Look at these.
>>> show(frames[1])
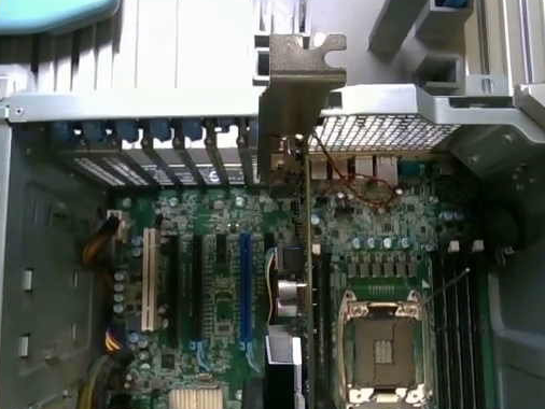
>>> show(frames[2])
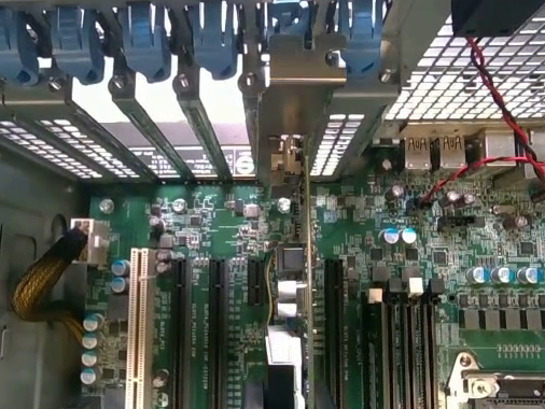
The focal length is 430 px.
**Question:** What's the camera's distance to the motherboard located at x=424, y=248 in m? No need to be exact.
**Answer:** 0.23 m

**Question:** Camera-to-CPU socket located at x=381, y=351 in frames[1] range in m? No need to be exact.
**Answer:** 0.35 m

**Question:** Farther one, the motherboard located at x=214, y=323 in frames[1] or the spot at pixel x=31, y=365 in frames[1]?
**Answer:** the motherboard located at x=214, y=323 in frames[1]

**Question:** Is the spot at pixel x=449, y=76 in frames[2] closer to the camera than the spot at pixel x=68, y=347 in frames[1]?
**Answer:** yes

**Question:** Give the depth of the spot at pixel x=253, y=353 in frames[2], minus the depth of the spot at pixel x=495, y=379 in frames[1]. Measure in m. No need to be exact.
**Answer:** -0.13 m

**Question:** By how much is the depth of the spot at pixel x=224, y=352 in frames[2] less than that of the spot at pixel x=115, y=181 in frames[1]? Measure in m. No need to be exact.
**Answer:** 0.13 m

